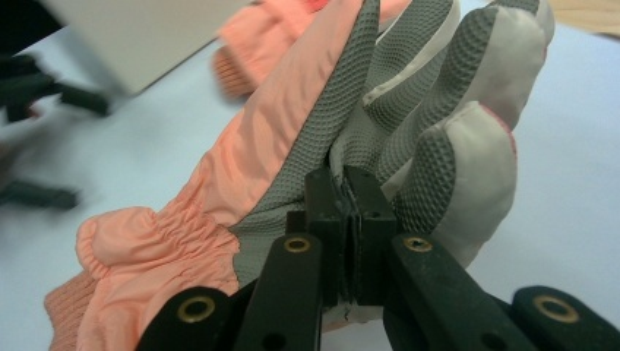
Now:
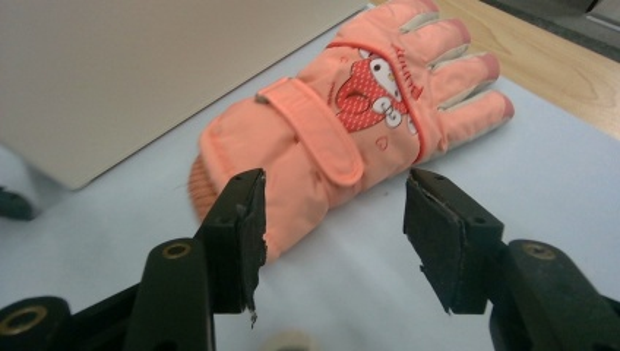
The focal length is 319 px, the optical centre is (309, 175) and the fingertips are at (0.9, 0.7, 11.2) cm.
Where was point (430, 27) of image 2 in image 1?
out of view
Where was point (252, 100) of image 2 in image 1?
[248, 4]
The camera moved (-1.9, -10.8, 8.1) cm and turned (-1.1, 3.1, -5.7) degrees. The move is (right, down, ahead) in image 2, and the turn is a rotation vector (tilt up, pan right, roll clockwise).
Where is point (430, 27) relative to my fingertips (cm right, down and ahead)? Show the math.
Same point in image 1: out of view, so can't triangulate
Depth by eye ≈ 20.1 cm
Right of the camera = (x - centre x) × depth / focal length = (430 - 309) × 20.1 / 319 = 7.6 cm
Down from the camera = (y - centre y) × depth / focal length = (27 - 175) × 20.1 / 319 = -9.3 cm
From the fingertips = (right, down, depth) - fingertips = (7.6, -9.3, 20.1) - (0.9, 0.7, 11.2) = (6.7, -10.0, 8.9) cm
Between the fingers? no
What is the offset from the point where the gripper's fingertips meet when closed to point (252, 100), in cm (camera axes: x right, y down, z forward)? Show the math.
Same point in image 1: (248, 4)
Lens distortion: small
Corrected for the turn = (248, 4) rotated by (1.1, -3.1, 5.7) degrees = (247, -12)
Shift in y = -12 - 100 = -112 px
Pixels from centre = -12 - 175 = -187 px
Depth = (focal length × move down - pixels from centre × move ahead) / shift = (319 × (-10.8) - (-187) × 8.1) / (-112) = (-3445.2 - (-1514.7)) / (-112) = -1930.5 / (-112) = 17.2 cm
Right of the camera = (x - centre x) × depth / focal length = (252 - 309) × 17.2 / 319 = -3.1 cm
Down from the camera = (y - centre y) × depth / focal length = (100 - 175) × 17.2 / 319 = -4.0 cm
From the fingertips = (right, down, depth) - fingertips = (-3.1, -4.0, 17.2) - (0.9, 0.7, 11.2) = (-4.0, -4.7, 6.0) cm
Between the fingers? no
